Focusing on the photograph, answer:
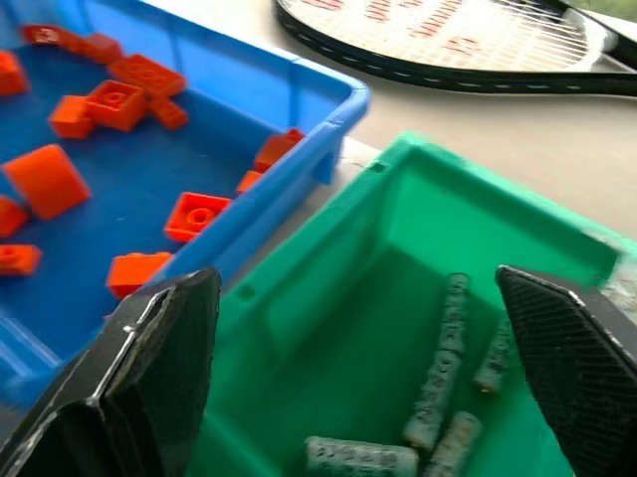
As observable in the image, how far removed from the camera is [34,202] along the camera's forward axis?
0.229m

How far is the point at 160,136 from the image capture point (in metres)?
0.288

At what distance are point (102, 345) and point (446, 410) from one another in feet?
0.540

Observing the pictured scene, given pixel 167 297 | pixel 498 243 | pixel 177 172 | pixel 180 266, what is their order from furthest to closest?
pixel 177 172, pixel 498 243, pixel 180 266, pixel 167 297

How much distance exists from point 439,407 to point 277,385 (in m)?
0.074

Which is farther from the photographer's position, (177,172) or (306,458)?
(177,172)

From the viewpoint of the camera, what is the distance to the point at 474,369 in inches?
7.62

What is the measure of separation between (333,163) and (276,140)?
0.158 ft

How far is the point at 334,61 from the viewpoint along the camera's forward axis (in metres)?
0.365

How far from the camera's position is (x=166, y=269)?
0.158m

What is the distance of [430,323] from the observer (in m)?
0.206

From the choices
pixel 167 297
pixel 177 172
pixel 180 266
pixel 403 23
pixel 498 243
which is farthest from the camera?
pixel 403 23

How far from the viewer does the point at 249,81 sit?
0.283m

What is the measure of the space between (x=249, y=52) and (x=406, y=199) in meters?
0.154

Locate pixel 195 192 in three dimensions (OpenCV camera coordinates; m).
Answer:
(-0.077, -0.030, 0.256)

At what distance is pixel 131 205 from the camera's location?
0.248m

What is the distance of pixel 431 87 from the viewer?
1.132 ft

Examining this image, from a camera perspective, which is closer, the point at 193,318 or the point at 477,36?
the point at 193,318

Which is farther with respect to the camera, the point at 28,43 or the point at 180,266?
the point at 28,43

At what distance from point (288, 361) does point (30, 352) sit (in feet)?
0.343

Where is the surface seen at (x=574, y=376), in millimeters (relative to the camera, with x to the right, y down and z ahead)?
(46, 24, 69)

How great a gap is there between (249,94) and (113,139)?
0.342ft

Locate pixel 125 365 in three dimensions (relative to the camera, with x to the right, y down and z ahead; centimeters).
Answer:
(-2.8, 1.9, 5.8)
